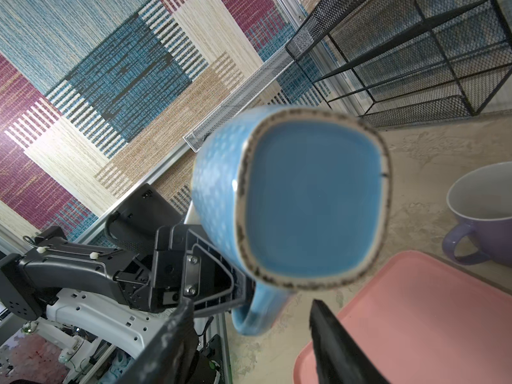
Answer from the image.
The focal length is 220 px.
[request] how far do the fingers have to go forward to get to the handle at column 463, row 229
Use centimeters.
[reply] It's 13.7 centimeters.
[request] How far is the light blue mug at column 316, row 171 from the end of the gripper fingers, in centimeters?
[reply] Looks like 6.8 centimeters.
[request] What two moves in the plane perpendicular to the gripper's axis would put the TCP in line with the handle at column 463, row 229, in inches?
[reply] Shift 9.6 inches right and 2.5 inches down.
